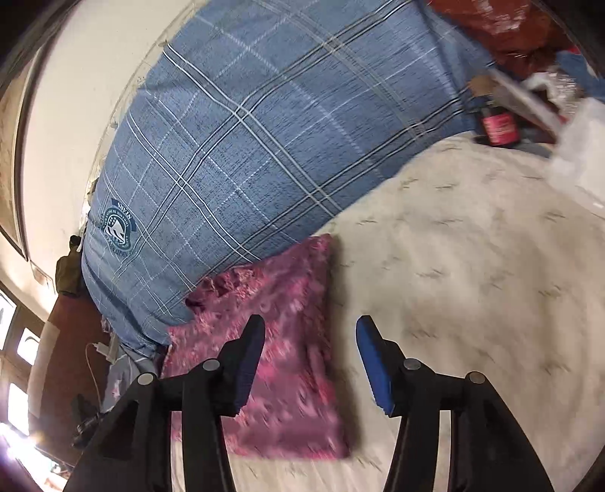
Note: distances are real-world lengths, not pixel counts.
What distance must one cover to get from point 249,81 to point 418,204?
0.262 metres

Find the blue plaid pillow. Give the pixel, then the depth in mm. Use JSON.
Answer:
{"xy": [264, 132], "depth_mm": 273}

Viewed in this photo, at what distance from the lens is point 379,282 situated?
20.6cm

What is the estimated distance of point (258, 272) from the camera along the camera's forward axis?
0.350 m

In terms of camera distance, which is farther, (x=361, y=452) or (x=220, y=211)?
(x=220, y=211)

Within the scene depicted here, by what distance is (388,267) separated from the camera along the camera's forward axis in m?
0.207

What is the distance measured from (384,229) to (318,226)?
0.391 feet

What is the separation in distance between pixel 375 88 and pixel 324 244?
0.210 meters

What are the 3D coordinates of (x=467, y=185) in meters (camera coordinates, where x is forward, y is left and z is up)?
(0.177, -0.157, 0.070)

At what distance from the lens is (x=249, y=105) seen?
25.5 cm

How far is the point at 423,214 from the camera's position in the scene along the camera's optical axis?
20.4 centimetres

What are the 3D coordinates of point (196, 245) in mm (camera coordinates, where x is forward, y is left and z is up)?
(385, 198, 22)

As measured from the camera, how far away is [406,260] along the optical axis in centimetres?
19.6

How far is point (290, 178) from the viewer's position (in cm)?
30.1

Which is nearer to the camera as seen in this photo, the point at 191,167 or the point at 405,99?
the point at 405,99

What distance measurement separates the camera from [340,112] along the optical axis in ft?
0.805

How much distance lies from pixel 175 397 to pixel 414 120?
335 millimetres

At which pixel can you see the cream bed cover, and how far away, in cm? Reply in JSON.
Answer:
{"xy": [472, 284], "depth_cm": 14.1}

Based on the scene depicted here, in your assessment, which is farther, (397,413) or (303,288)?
(303,288)
